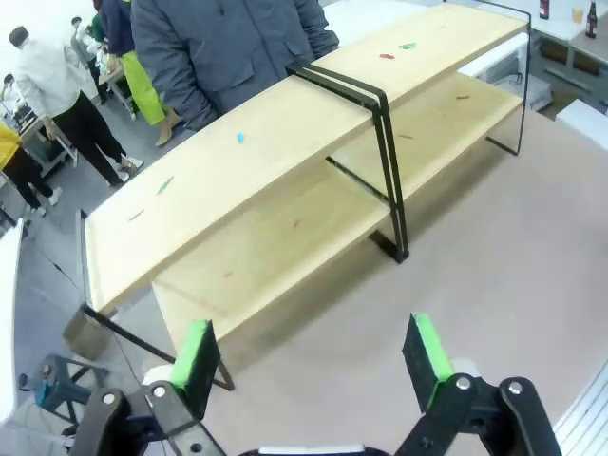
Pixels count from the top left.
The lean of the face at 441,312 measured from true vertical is 90°.
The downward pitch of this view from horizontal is 49°.
